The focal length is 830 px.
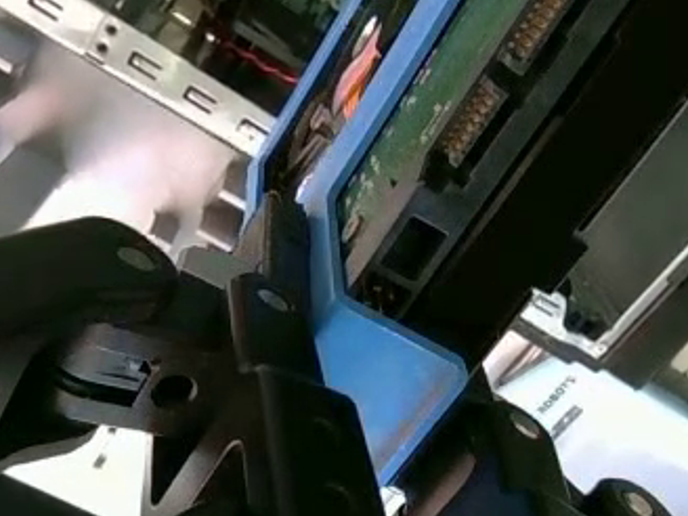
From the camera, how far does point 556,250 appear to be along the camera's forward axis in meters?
0.127

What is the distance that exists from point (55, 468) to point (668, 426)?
0.420 m

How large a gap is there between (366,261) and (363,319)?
12 millimetres

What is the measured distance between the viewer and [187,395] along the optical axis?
0.112m

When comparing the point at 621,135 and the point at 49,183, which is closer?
the point at 621,135

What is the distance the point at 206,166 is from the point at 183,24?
0.109 meters

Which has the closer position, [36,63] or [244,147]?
[244,147]

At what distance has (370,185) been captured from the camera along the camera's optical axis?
5.85 inches

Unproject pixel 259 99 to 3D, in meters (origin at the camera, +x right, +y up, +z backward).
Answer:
(-0.031, 0.057, -0.308)

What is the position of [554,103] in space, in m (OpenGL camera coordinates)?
(0.029, 0.021, -0.120)

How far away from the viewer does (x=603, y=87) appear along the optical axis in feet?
0.383

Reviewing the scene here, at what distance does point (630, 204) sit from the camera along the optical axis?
41.3cm

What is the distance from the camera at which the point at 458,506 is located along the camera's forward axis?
4.83 inches

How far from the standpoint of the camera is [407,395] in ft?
0.428

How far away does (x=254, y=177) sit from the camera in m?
0.228

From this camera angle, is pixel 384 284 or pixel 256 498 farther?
pixel 384 284
